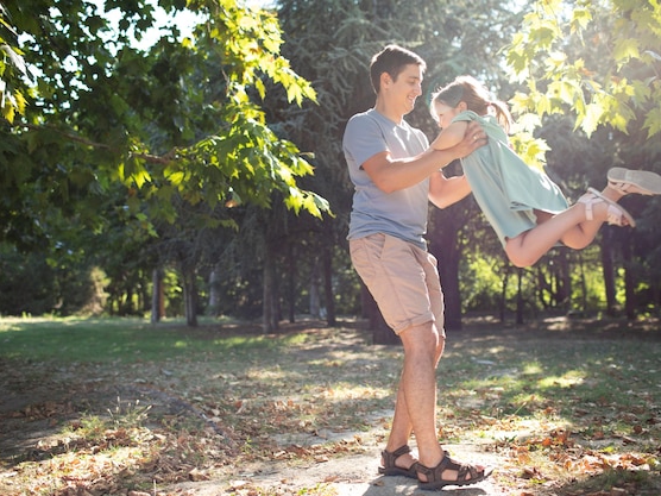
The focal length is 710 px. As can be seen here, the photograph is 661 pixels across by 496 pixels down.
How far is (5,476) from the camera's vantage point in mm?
4360

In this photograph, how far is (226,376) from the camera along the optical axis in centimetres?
987

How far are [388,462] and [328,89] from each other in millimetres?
12090

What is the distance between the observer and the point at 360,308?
1289 inches

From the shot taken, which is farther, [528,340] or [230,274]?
[230,274]

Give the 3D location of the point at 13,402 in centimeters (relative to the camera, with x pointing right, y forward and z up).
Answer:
(-328, 735, -160)

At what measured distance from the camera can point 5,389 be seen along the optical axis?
28.0 feet

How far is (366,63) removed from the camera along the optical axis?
47.7ft

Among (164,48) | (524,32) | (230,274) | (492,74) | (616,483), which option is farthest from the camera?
(230,274)

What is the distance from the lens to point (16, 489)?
13.3 feet

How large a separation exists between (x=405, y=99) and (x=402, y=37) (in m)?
11.9

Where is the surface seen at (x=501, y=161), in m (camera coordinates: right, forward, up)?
(0.85, 3.54, 0.43)

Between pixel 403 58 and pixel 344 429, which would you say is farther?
pixel 344 429

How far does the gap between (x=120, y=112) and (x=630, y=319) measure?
62.0 feet

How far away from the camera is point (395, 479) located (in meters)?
3.69

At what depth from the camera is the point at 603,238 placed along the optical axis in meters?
21.3

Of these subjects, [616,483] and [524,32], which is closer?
[616,483]

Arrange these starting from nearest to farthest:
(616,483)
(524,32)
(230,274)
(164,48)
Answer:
(616,483), (524,32), (164,48), (230,274)

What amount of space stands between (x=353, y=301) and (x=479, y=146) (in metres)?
30.1

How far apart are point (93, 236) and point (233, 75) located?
14.2 metres

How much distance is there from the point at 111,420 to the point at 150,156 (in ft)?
7.81

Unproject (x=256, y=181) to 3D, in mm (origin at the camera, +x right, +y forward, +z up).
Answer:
(-659, 6304, 590)

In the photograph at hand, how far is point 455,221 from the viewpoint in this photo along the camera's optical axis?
19397 millimetres
